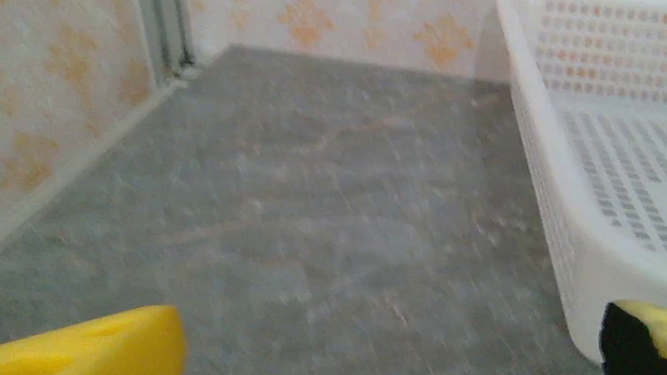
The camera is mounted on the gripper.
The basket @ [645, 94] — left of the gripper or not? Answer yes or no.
no
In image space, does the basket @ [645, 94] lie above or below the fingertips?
above
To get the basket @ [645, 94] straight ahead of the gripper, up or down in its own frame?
down
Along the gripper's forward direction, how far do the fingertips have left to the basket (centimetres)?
35.6 centimeters
